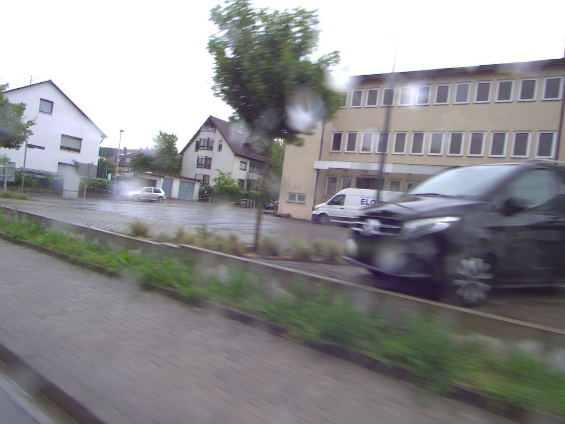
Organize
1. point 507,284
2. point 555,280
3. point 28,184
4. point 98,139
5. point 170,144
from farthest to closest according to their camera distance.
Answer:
point 170,144, point 98,139, point 28,184, point 555,280, point 507,284

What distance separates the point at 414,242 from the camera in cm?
397

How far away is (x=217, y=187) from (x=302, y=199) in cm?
2788

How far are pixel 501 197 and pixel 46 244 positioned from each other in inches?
324

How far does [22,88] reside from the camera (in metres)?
32.5

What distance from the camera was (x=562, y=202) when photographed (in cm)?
448

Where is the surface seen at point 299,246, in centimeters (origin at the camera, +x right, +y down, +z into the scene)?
(35, 65, 677)

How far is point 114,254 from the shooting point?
6368mm

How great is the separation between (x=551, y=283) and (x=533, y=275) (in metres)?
0.41

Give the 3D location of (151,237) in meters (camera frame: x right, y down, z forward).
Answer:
(-2.82, 0.53, 7.66)

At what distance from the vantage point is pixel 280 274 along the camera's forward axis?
4.65 m

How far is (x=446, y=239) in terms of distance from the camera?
12.3ft

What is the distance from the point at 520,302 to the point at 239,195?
142 ft

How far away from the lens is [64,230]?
26.5 ft

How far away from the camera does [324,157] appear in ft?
88.8

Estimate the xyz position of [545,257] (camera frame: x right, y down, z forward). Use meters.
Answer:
(3.28, 0.54, 4.18)

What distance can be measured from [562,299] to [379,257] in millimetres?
3272

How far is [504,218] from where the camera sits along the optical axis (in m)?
4.08

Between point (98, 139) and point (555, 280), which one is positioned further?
point (98, 139)

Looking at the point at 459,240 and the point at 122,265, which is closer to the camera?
the point at 459,240

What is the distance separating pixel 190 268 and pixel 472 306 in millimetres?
3997

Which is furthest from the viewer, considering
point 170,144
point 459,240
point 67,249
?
point 170,144

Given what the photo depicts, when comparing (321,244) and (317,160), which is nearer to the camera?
(321,244)
